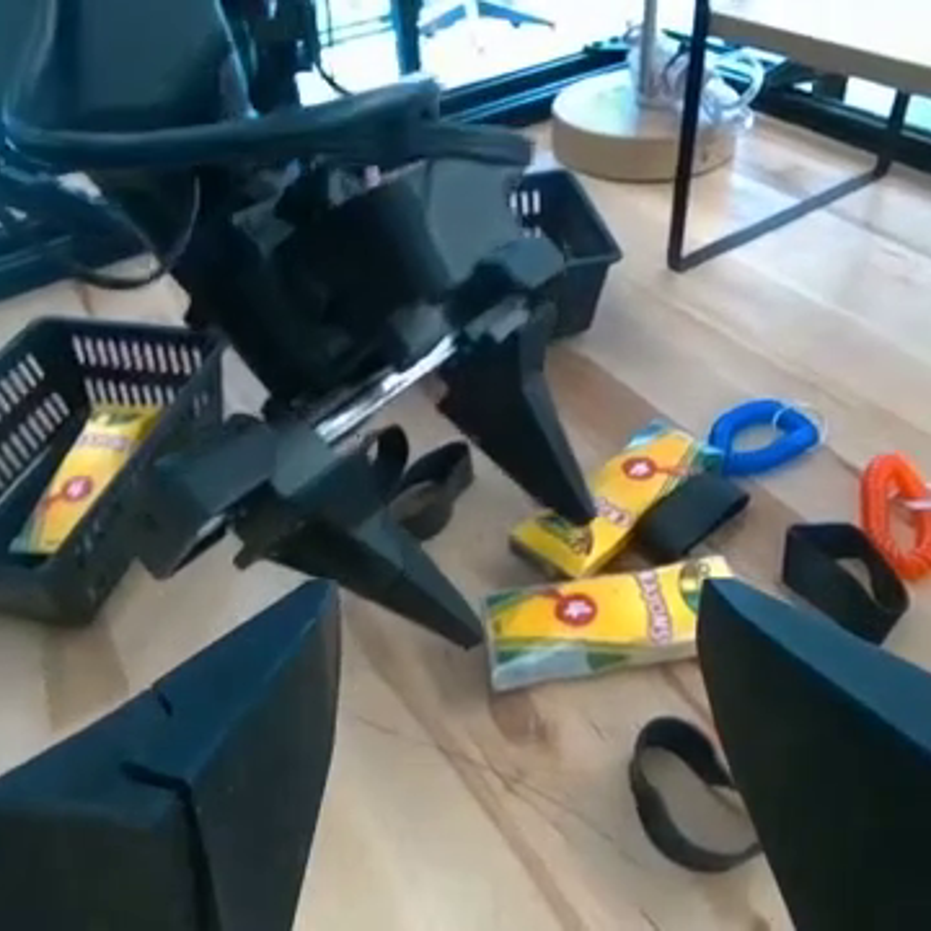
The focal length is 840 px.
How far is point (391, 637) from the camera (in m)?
0.33
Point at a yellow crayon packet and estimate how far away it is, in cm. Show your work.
Pixel: (575, 629)
Edge pixels: (602, 577), (618, 666)
Apparent span = √((618 - 602)² + (666 - 577)²) = 90 px
Physical span ≈ 3.3 cm
Distance = focal length · physical span / apparent span = 840 · 3.3 / 90 = 30.8 cm
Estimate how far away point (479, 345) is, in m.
0.30
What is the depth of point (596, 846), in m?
0.27
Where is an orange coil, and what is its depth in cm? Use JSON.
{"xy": [890, 479], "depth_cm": 36.0}
